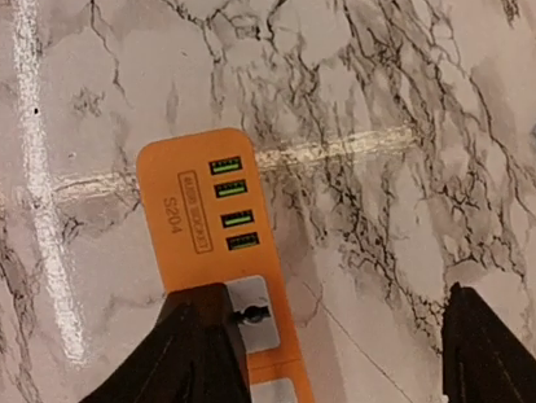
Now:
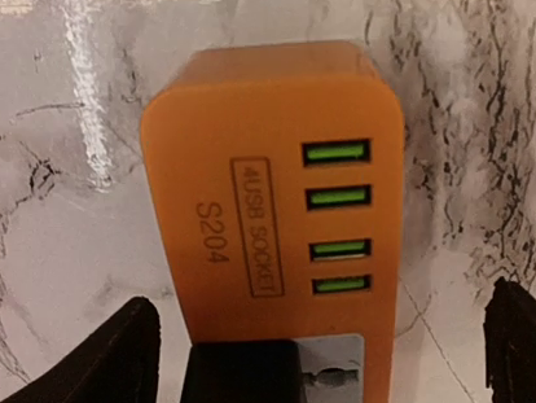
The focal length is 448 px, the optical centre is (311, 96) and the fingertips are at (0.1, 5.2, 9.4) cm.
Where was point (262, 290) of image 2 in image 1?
[201, 248]
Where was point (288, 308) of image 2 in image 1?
[217, 259]
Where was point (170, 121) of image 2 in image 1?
[150, 159]
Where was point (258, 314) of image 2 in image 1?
[201, 266]
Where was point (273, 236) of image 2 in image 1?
[202, 213]
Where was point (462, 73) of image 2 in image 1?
[299, 138]
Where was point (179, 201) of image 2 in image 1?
[155, 199]
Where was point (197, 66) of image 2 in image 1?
[159, 142]
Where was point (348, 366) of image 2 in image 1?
[261, 303]
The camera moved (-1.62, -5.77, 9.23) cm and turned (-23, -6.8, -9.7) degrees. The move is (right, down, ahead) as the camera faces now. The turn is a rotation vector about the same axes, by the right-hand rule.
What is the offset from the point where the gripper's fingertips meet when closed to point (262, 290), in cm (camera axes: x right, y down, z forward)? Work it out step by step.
Match in image 1: (201, 248)
Lens distortion: significant, but it mostly cancels in the depth
Without the rotation = (201, 248) rotated by (23, 6.8, 9.7) degrees = (252, 47)
Shift in y = 47 − 290 = -243 px
Pixels from centre = 47 − 96 = -49 px
Depth = (focal length × move down − pixels from centre × move ahead) ÷ shift = (448 × (-5.77) − (-49) × 9.23) ÷ (-243) = (-2584.96 − (-452.27)) ÷ (-243) = -2132.69 ÷ (-243) = 8.8 cm
Right of the camera ≈ -1.0 cm
Down from the camera ≈ 4.1 cm
Offset = (right, down, depth) − fingertips = (-1.0, 4.1, 8.8) − (0.1, 5.2, 9.4) = (-1.1, -1.1, -0.6) cm
Between the fingers? maybe
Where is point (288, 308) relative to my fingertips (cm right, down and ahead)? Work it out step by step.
Match in image 1: (217, 259)
Lens distortion: significant, but it mostly cancels in the depth
Without the rotation = (217, 259) rotated by (23, 6.8, 9.7) degrees = (266, 60)
Shift in y = 60 − 308 = -248 px
Pixels from centre = 60 − 96 = -36 px
Depth = (focal length × move down − pixels from centre × move ahead) ÷ shift = (448 × (-5.77) − (-36) × 9.23) ÷ (-248) = (-2584.96 − (-332.28)) ÷ (-248) = -2252.68 ÷ (-248) = 9.1 cm
Right of the camera ≈ -0.5 cm
Down from the camera ≈ 4.7 cm
Offset = (right, down, depth) − fingertips = (-0.5, 4.7, 9.1) − (0.1, 5.2, 9.4) = (-0.6, -0.5, -0.3) cm
Between the fingers? yes
